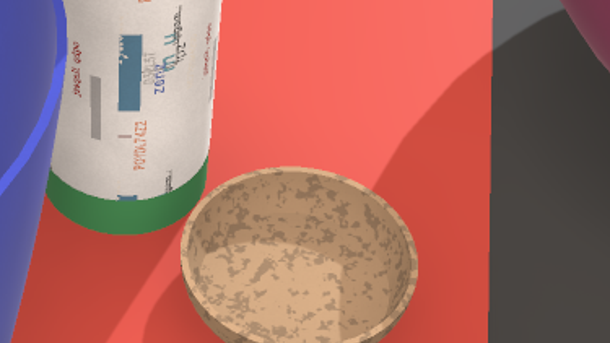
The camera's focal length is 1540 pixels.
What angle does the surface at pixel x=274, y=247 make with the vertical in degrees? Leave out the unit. 90
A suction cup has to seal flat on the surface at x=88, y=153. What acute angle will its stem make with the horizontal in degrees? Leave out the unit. 0
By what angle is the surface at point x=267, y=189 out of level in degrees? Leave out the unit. 76
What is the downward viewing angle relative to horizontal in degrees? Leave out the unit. 47
